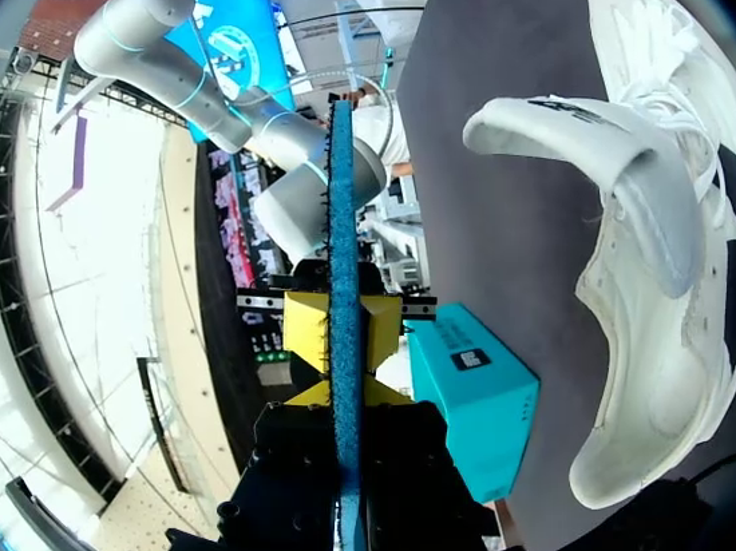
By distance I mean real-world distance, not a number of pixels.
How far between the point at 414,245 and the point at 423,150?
192.4cm

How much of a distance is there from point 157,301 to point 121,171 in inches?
102.99

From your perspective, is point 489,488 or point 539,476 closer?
point 539,476

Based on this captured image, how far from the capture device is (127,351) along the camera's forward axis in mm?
3519

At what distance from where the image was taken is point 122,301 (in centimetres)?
354.8

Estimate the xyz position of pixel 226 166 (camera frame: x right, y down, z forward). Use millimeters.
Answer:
(-3221, -2500, 5579)

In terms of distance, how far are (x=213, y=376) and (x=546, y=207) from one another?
6089mm

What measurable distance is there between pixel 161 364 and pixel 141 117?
4964 mm

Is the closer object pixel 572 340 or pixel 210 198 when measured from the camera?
pixel 572 340

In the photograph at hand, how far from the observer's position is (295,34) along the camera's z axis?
2513mm

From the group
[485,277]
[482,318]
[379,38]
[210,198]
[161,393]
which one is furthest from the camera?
[210,198]

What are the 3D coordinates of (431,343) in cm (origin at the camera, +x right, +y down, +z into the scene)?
(11.7, 12.4, 50.0)

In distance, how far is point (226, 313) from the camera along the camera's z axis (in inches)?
231.80

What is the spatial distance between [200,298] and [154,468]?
3521 millimetres

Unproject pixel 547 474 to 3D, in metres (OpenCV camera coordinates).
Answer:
(0.261, 0.284, 0.266)

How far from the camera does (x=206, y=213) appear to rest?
5508 mm

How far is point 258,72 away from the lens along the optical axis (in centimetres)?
114.0

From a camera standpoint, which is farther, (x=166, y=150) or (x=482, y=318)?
(x=166, y=150)

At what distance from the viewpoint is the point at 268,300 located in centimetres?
17.9

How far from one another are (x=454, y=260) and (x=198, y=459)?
6470 millimetres

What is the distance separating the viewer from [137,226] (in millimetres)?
3950

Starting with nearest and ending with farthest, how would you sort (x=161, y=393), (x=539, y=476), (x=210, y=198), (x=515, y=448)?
1. (x=539, y=476)
2. (x=515, y=448)
3. (x=161, y=393)
4. (x=210, y=198)

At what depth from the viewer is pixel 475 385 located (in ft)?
1.141
